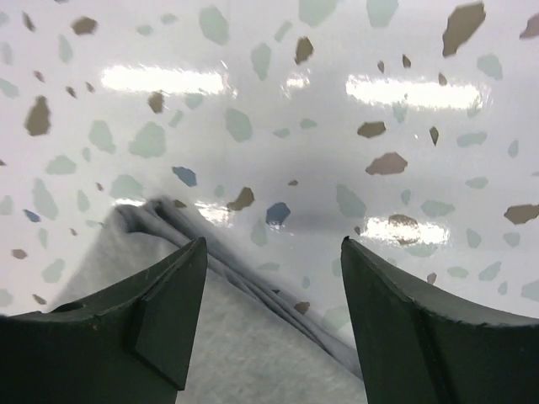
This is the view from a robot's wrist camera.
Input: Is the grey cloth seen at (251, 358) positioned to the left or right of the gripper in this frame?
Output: Left
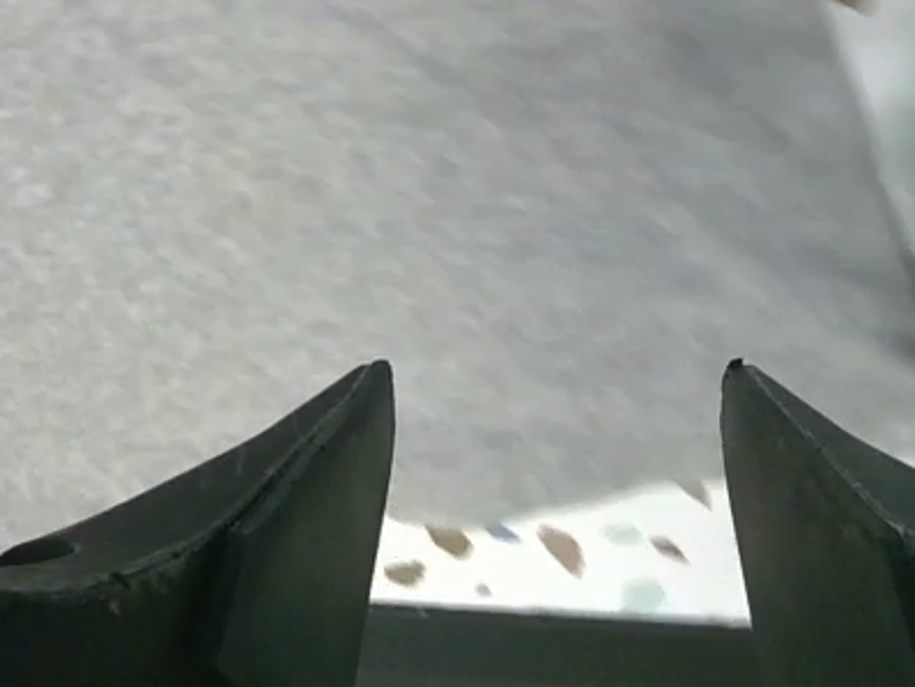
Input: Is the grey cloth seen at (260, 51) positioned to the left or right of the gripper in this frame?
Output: Left
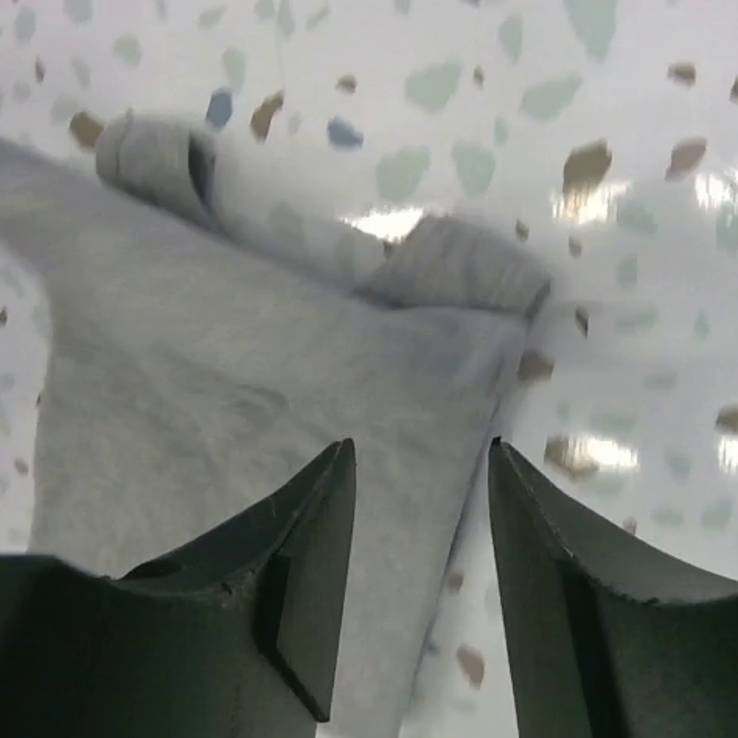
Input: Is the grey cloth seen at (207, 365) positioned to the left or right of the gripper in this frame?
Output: Left
